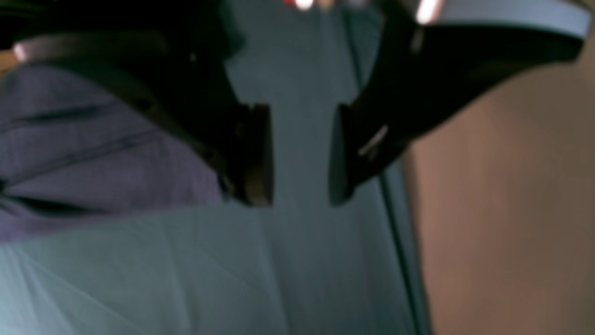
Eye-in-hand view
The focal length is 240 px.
Q1. Between point <374, 294> and point <508, 169>, what's closest to the camera?
A1. point <508, 169>

Q2. Between point <469, 233> and point <76, 237>, what's closest to the camera?
A2. point <469, 233>

Q3. Between point <464, 210> and point <172, 269>, what's closest to the camera?
A3. point <464, 210>

